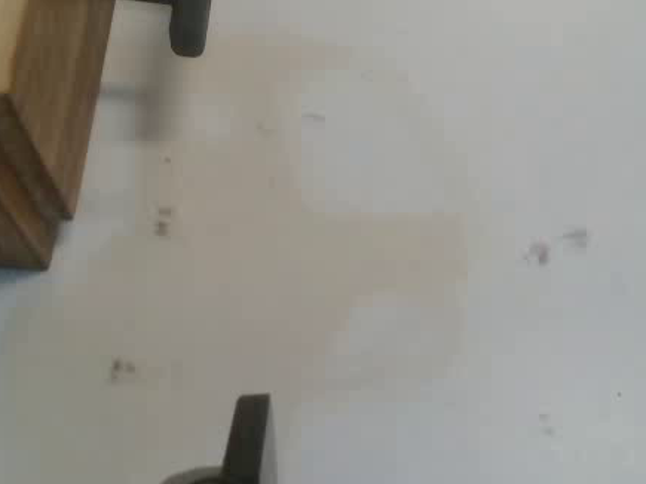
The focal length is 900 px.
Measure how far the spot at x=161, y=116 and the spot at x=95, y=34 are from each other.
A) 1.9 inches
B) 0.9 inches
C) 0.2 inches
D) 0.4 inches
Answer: A
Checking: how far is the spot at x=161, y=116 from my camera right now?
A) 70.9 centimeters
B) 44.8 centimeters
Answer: B
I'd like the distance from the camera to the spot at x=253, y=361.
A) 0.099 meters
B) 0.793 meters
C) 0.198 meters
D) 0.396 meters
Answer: D
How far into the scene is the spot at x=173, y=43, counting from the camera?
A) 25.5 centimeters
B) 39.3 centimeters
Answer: B
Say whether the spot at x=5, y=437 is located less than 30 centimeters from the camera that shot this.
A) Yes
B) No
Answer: B
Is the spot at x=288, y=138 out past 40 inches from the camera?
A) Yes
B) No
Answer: B
